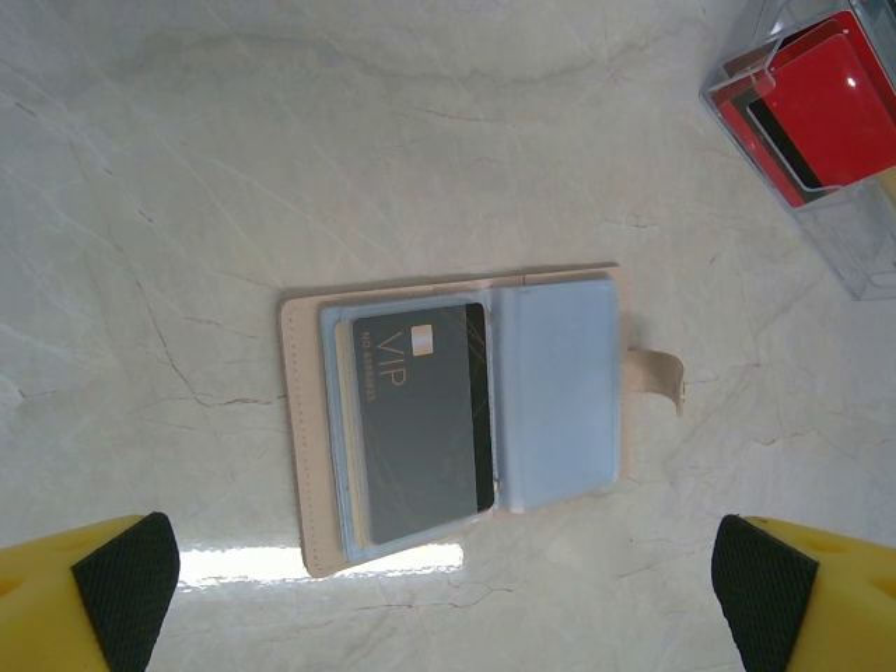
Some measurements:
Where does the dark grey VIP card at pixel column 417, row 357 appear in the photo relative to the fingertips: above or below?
Above
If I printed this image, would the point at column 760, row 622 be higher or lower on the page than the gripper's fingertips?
Lower
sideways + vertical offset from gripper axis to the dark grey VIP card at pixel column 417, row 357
0.9 centimeters to the left, then 2.4 centimeters down
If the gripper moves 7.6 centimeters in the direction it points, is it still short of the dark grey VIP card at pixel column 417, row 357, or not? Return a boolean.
True
